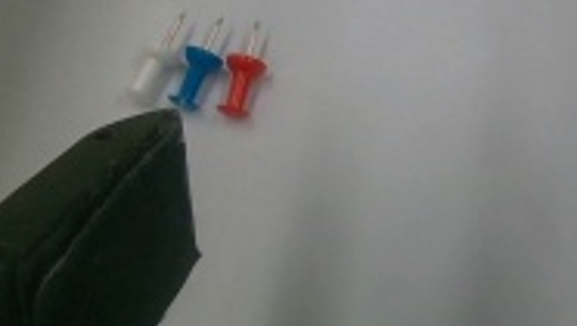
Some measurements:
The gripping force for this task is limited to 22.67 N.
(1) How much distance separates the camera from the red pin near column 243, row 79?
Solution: about 6.0 inches
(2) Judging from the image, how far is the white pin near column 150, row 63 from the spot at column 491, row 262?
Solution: about 3.4 inches
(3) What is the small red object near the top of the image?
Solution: A pushpin
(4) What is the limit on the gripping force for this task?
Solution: The gripping force is limited to 22.67 N.
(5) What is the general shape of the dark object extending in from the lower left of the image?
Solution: An angular, tapering wedge
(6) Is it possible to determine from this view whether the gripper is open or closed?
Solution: No, the view does not show clearly whether the gripper is open or closed.
